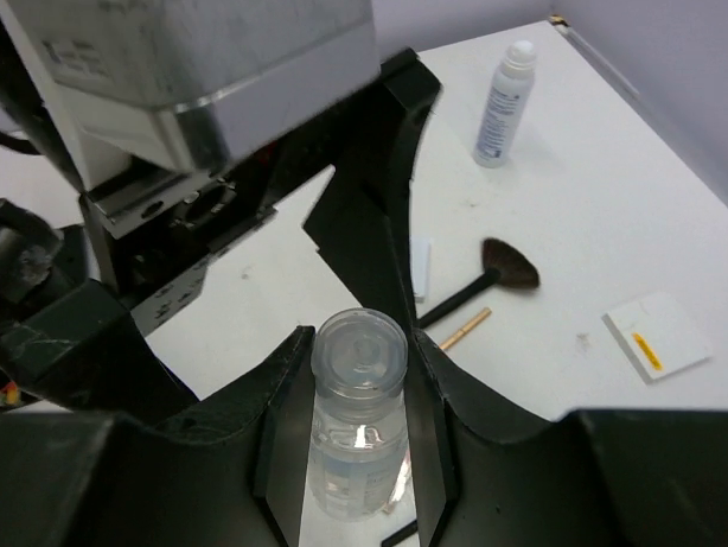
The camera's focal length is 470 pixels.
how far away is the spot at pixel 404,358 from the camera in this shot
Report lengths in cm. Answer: Around 11.1 centimetres
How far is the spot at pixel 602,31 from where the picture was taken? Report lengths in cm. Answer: Around 68.8 centimetres
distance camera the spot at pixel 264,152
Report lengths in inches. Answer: Around 5.2 inches
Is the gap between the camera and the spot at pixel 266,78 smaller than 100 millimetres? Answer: Yes
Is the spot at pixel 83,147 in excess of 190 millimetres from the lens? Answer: No
